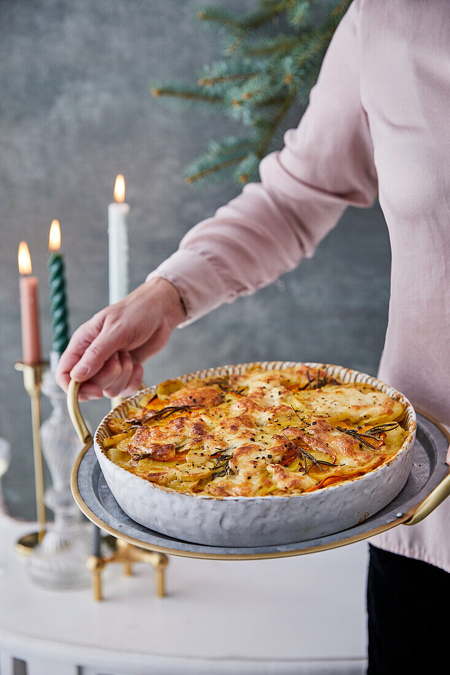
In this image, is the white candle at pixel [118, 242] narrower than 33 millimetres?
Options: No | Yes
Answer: Yes
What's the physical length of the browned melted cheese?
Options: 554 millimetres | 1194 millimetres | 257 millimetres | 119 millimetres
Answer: 257 millimetres
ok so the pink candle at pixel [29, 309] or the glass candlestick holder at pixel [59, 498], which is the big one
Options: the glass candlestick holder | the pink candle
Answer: the glass candlestick holder
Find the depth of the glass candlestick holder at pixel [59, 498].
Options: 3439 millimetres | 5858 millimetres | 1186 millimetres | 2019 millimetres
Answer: 1186 millimetres
